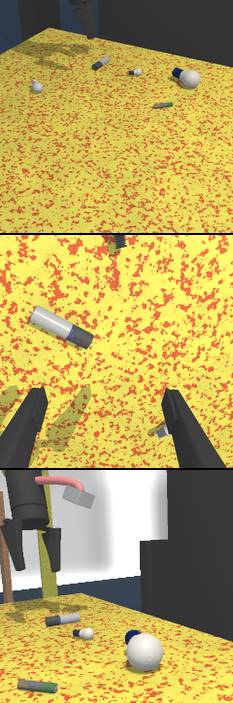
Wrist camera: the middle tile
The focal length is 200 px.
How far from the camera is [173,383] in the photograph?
0.274 metres

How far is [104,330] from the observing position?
22.5 centimetres

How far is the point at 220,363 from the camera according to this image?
0.906 feet

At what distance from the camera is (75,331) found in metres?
0.202

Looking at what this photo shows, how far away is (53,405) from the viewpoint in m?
0.252

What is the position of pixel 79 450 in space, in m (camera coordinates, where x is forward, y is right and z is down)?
(0.291, -0.055, 0.148)

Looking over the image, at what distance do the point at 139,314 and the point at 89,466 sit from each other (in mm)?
246

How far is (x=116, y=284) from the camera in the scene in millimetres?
208

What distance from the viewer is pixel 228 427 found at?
1.084ft

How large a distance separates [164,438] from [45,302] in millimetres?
264

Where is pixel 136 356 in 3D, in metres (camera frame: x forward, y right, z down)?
(0.247, 0.025, 0.007)

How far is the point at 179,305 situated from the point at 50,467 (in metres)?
0.294

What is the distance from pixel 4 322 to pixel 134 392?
17.9 cm

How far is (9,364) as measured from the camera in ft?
0.716

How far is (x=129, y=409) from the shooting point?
27.8cm

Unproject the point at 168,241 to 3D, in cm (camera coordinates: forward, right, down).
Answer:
(20.2, 5.1, -10.9)
